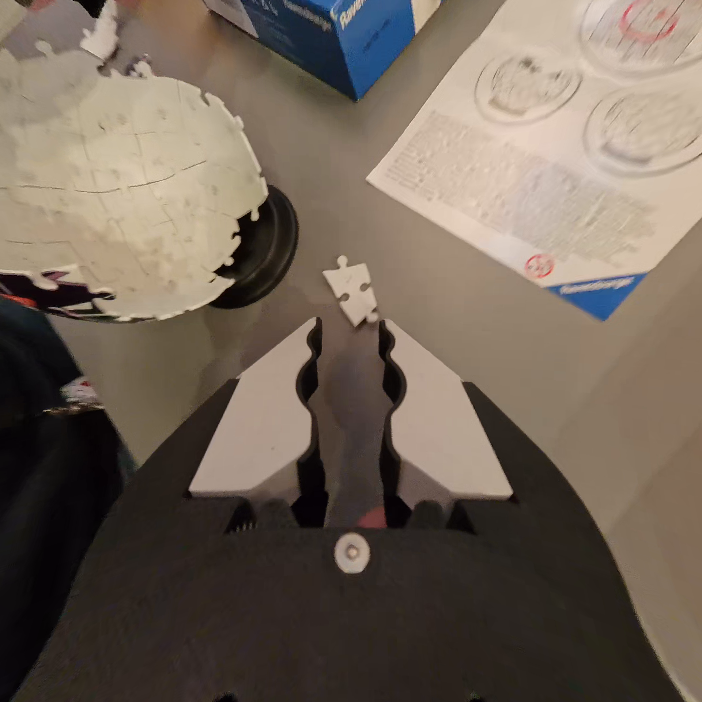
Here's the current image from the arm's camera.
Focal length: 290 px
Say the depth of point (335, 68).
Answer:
Roughly 7.1 inches.
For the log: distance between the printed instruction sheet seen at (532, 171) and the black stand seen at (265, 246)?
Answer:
It's about 6.0 inches.
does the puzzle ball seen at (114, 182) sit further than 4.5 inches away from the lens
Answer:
yes
